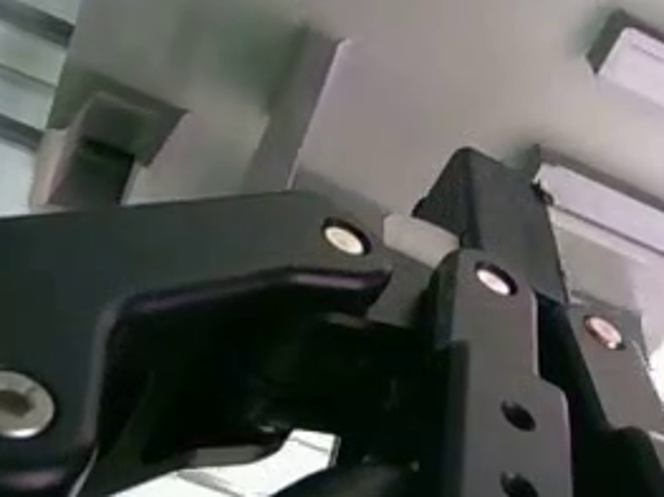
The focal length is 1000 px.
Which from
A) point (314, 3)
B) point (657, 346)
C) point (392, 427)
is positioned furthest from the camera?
point (657, 346)

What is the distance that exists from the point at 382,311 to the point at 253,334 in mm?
16

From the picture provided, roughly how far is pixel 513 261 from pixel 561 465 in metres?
0.050

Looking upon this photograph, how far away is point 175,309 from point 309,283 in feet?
0.057

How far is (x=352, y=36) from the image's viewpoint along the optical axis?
0.973 ft

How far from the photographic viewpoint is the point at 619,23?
0.283 m

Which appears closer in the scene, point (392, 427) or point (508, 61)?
point (392, 427)

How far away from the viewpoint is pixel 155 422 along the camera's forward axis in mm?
107

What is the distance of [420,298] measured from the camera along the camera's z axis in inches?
4.84

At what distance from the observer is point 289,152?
9.37 inches

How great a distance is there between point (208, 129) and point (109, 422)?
8.89 inches

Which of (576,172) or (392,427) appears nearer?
(392,427)

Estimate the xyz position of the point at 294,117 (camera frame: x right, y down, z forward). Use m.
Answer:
(-0.009, -0.033, 0.254)

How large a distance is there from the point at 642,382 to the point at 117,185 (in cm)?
21.2

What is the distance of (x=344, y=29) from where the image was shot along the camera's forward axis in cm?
29.6

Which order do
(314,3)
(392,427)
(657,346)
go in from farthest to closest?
1. (657,346)
2. (314,3)
3. (392,427)

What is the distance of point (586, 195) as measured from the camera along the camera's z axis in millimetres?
304

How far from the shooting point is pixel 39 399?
3.04 inches

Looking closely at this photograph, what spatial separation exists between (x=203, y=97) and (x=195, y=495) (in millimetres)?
180

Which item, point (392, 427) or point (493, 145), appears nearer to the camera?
point (392, 427)

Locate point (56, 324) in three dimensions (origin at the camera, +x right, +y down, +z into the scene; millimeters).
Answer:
(-23, 6, 85)

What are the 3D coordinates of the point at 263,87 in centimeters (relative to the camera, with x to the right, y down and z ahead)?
(-2.0, -4.9, 30.9)

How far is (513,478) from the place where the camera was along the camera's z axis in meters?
0.087
